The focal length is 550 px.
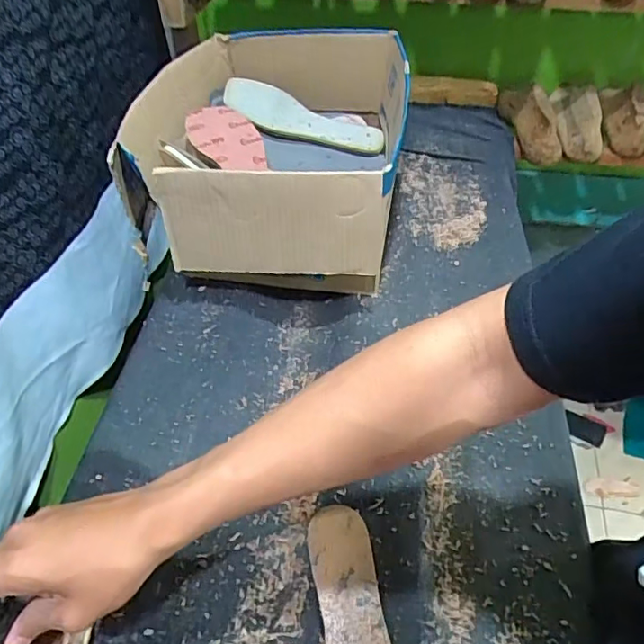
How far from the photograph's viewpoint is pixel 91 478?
0.51 metres

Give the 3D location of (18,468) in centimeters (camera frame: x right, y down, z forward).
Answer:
(-41.1, 19.8, 74.2)

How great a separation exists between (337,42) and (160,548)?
0.67 metres

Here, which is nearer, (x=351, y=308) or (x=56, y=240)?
(x=351, y=308)

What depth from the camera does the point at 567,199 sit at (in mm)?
1233

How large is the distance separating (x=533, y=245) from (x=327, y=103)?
0.58m

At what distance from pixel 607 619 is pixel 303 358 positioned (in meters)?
0.38

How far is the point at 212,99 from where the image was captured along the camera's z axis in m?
0.79

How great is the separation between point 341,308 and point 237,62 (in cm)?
39.9

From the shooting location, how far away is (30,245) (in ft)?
2.30

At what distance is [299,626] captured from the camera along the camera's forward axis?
439mm

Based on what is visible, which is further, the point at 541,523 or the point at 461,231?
the point at 461,231

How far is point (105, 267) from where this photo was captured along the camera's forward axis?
0.88m

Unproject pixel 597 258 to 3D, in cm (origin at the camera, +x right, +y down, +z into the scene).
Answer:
(14.0, -3.2, 27.8)

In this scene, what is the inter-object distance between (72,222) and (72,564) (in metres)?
0.55

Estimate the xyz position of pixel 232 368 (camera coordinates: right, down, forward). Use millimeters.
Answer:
(-99, 51, 609)

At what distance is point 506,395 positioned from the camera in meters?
0.33

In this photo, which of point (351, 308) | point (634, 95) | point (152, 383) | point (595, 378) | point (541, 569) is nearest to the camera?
point (595, 378)

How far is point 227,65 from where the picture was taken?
78.2 centimetres

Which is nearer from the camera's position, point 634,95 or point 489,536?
point 489,536

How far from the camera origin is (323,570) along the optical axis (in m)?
0.44

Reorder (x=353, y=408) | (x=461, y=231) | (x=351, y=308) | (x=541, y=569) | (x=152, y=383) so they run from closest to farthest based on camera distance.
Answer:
(x=353, y=408), (x=541, y=569), (x=152, y=383), (x=351, y=308), (x=461, y=231)

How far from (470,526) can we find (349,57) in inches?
24.78
